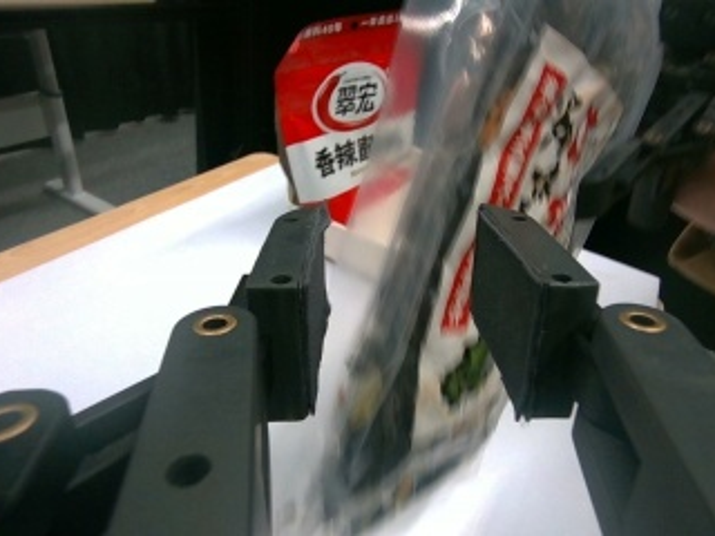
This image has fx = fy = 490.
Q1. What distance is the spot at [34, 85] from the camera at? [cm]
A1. ~174.5 centimeters

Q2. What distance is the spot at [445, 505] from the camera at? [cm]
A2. ~29.4 centimeters

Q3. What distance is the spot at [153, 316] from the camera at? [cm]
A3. ~40.5 centimeters

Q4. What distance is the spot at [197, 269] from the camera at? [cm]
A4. ~46.6 centimeters

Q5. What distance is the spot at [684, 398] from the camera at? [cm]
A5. ~6.0 centimeters

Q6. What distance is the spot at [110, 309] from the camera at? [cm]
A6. ~40.6 centimeters

